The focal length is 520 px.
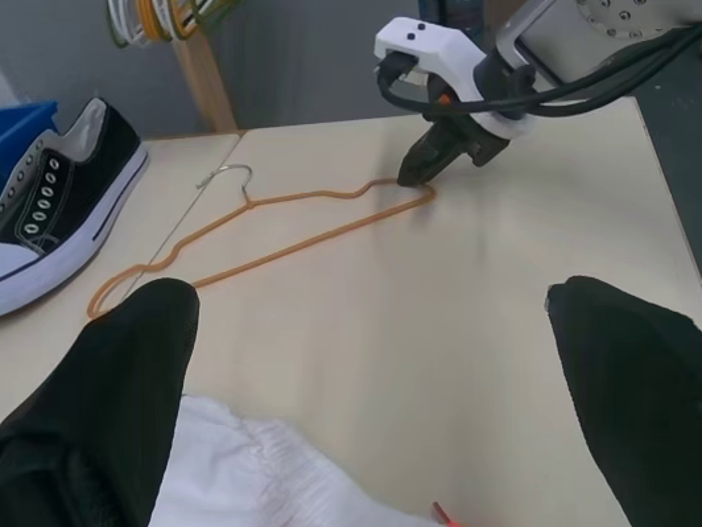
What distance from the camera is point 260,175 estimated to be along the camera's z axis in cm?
49.5

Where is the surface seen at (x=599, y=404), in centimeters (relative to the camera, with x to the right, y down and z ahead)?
(4.0, 2.3, 8.6)

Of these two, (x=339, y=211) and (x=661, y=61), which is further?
(x=339, y=211)

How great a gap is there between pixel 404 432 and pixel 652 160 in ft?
0.915

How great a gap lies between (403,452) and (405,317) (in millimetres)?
89

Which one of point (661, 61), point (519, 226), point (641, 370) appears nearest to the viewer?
point (641, 370)

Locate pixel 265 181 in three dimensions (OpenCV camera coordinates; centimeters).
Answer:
(-8.0, -7.6, 48.3)

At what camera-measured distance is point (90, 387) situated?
6.4cm

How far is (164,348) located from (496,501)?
0.602 ft

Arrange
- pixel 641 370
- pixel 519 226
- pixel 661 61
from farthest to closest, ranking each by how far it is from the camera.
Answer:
pixel 519 226 → pixel 661 61 → pixel 641 370

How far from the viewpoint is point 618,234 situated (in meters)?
0.330

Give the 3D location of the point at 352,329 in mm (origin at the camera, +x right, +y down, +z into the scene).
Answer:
(1, 40, 314)

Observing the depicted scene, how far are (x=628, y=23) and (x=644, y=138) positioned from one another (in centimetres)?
14.9

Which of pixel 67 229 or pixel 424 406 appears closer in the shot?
pixel 424 406

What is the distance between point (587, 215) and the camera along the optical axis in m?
0.349

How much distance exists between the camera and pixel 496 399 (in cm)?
25.7

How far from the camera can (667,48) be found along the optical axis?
0.879ft

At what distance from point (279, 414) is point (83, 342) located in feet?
0.704

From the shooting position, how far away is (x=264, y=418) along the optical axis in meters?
0.275

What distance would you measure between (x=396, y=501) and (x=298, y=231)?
230 mm

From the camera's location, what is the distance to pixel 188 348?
9.7 cm

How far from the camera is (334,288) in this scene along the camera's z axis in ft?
1.140

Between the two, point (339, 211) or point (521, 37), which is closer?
point (521, 37)
